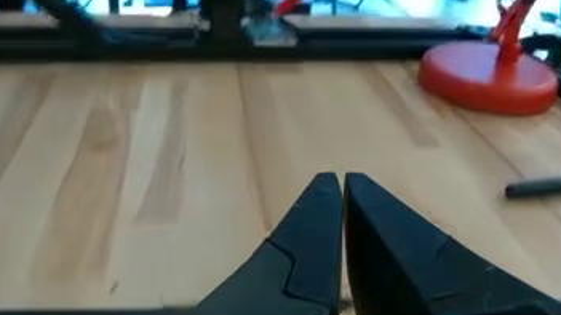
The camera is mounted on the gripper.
- Figure out whether the point at (525,243) or the point at (8,59) is nearer the camera.
= point at (525,243)
- Checking: how far is the point at (256,42) from the point at (205,27), in cm? A rough figure will do. Leave out the unit.
= 6
- What is the distance between the camera and the point at (205,27), in cm? A rough figure will do. Leave out the unit.
= 60
- Depth of the point at (154,103) from the viewer, in cm? A rough figure will do. Leave out the unit.
= 50
- i need the depth for the point at (553,72)
(Unit: cm) A rough figure will do. Leave out the unit.
= 58
- Compared with the point at (256,42), is the point at (282,189) closer to the camera?
= Yes
- The point at (282,189) and the point at (154,103): distance, in cm? A rough figure will do. Leave out the unit.
= 18
